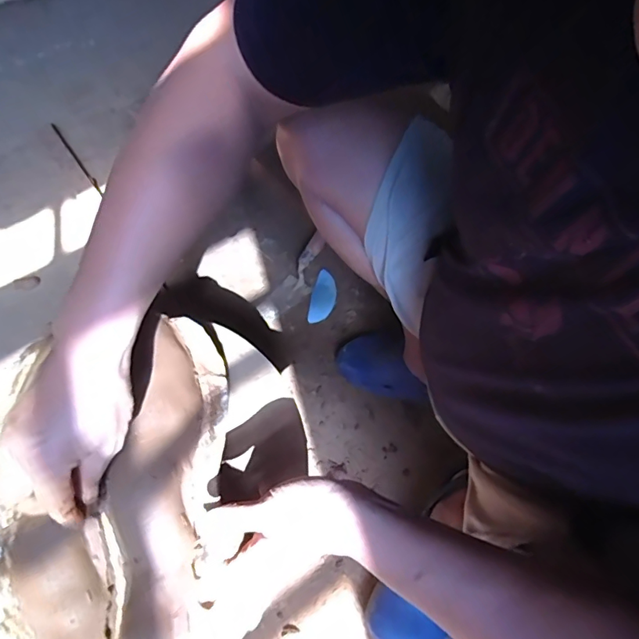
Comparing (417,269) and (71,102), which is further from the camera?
(71,102)

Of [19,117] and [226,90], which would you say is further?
[19,117]

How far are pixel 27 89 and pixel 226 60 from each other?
151.0 centimetres

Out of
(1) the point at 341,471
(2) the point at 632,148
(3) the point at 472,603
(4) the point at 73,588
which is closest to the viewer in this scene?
(2) the point at 632,148

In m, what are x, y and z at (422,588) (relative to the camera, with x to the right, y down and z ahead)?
(0.069, 0.180, 0.309)

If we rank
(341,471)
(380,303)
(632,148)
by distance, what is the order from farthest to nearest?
(380,303)
(341,471)
(632,148)

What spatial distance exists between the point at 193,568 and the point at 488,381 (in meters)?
0.299

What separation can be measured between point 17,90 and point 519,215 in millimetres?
1709

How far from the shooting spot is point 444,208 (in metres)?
0.499

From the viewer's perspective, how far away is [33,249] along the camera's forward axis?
3.415 feet

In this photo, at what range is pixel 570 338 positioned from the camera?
239 millimetres

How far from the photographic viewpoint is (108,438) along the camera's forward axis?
1.141ft

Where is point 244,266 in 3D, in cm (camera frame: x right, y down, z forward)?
(-16.3, -11.6, 100.9)

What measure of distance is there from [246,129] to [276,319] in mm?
586

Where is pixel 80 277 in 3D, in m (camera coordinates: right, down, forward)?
(-0.185, -0.032, 0.357)

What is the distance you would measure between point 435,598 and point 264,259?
2.642 feet

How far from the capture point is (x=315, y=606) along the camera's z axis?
0.668 meters

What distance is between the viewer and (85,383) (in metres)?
0.332

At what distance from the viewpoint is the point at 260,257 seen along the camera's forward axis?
3.331 feet

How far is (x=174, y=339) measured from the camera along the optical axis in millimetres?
497

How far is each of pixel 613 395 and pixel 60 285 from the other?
105.8cm

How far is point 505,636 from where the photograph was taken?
0.271m

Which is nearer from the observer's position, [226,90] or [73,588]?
[226,90]
